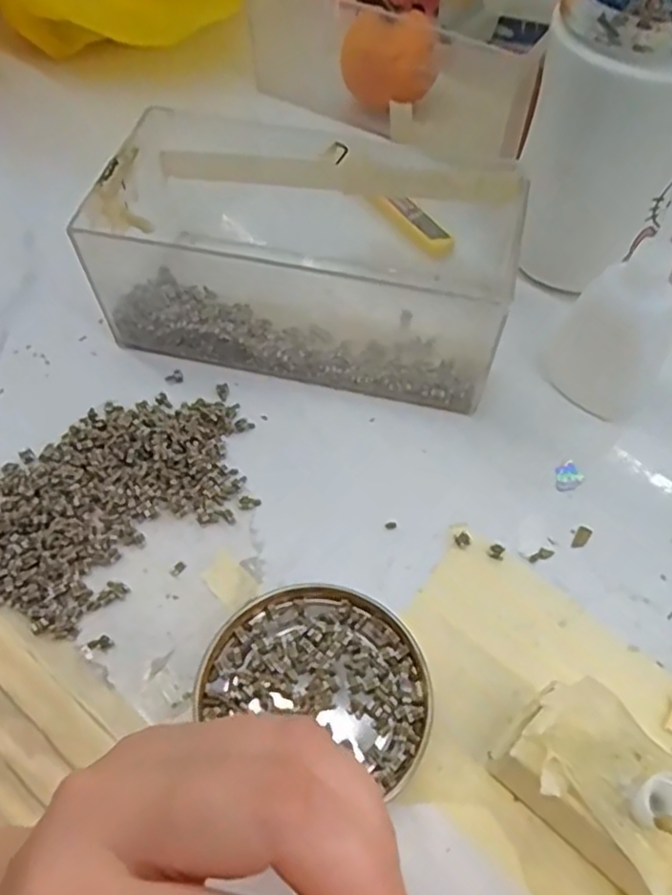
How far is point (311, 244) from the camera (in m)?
0.30
